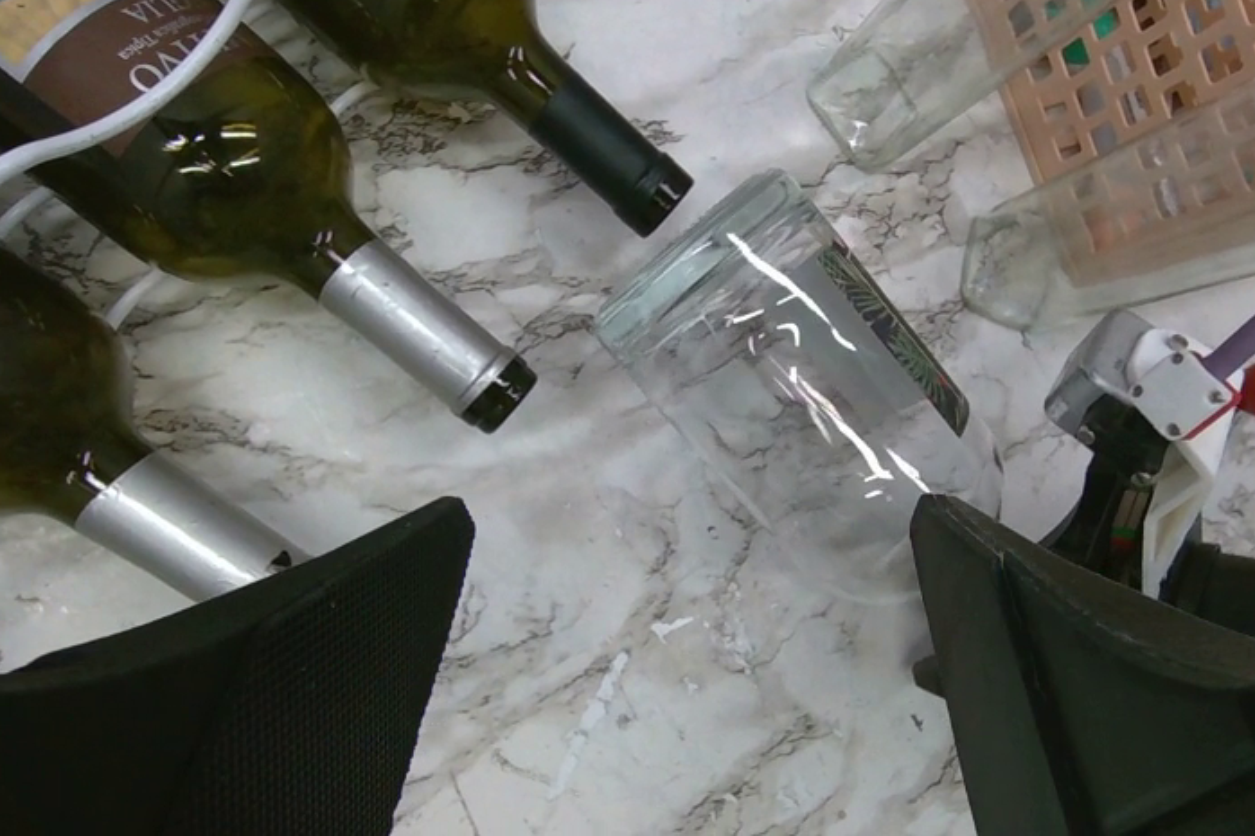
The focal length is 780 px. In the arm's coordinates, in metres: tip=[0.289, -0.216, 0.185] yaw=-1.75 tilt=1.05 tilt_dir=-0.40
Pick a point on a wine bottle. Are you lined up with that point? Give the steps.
Wine bottle: pixel (62, 462)
Spot straight below the gripper: (553, 517)
Offset right in the picture ≈ -0.140 m
Offset up in the picture ≈ 0.014 m
Picture right, in the arm's axes = (cos(yaw), sin(yaw)) = (cos(-1.75), sin(-1.75)) = (-0.178, -0.984)
Picture up, in the arm's axes = (-sin(yaw), cos(yaw)) = (0.984, -0.178)
Move = offset right × picture right + offset up × picture up = -0.140 × (-0.178, -0.984) + 0.014 × (0.984, -0.178) = (0.039, 0.135) m
Goal = tip + move = (0.289, -0.216) + (0.039, 0.135) = (0.328, -0.081) m
Distance to move = √(0.039² + 0.135²) = 0.141 m
Lined up (within 0.02 m)? 0.141 ≥ 0.02, so no
